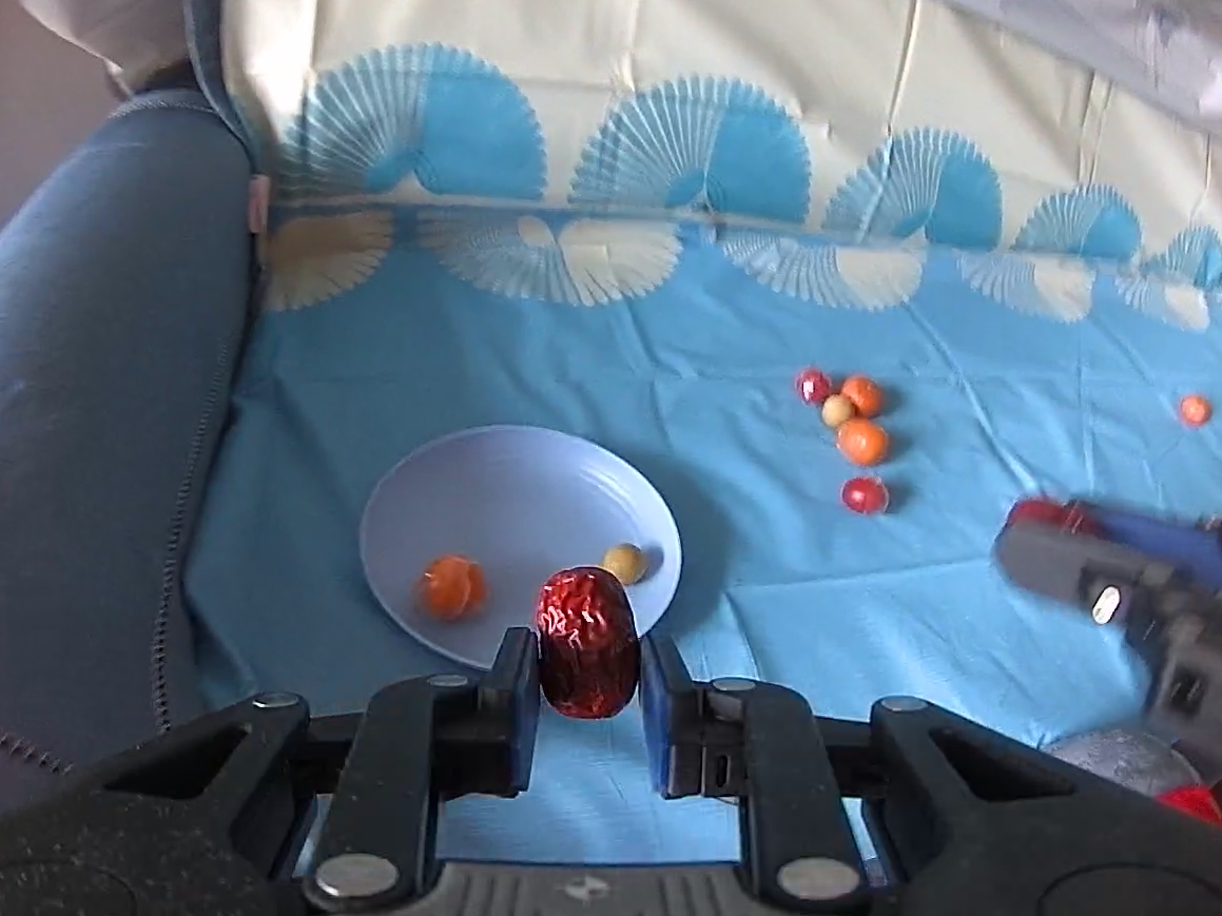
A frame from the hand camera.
<question>Can you estimate how wide the dark red date at [582, 618] actually is in millimetres?</question>
<answer>approximately 18 millimetres</answer>
<question>How long is the dark red date at [582, 618] from one end to the other in millimetres?</question>
<answer>approximately 29 millimetres</answer>
<question>As seen in the photo, which lies farther from the camera: the dark red date at [582, 618] or the plate at [529, 503]?</question>
<answer>the plate</answer>
